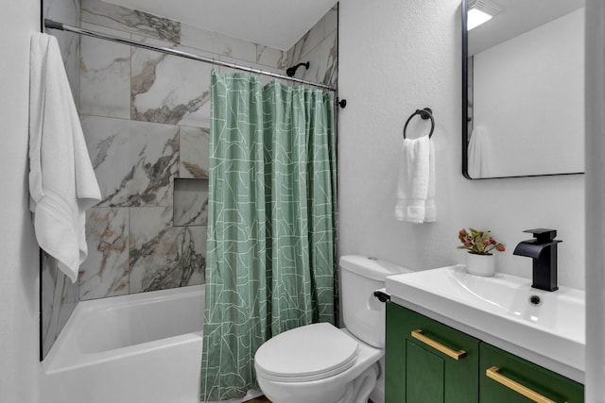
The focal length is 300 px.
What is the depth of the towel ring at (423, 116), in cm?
142.7
